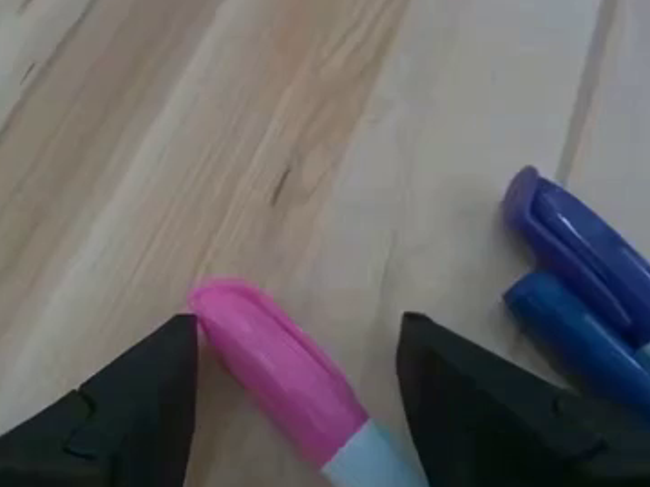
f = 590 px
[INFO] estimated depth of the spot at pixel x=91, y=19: 145 millimetres
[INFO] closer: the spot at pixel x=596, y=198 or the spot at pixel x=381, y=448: the spot at pixel x=381, y=448
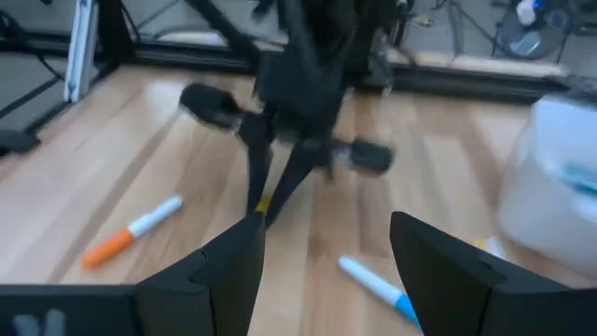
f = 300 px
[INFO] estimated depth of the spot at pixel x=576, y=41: 3227 millimetres
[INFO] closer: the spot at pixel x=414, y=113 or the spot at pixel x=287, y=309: the spot at pixel x=287, y=309
